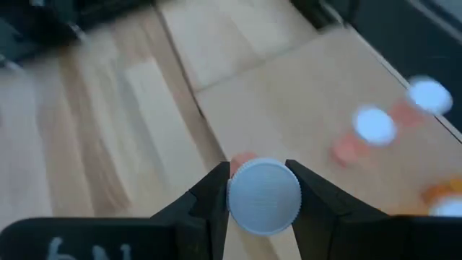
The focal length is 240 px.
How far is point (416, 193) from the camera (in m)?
0.193
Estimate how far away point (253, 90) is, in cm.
23.6
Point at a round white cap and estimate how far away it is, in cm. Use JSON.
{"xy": [234, 195], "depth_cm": 8.2}
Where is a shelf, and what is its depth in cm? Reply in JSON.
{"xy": [310, 94], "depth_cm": 23.1}
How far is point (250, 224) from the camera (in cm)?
8.1
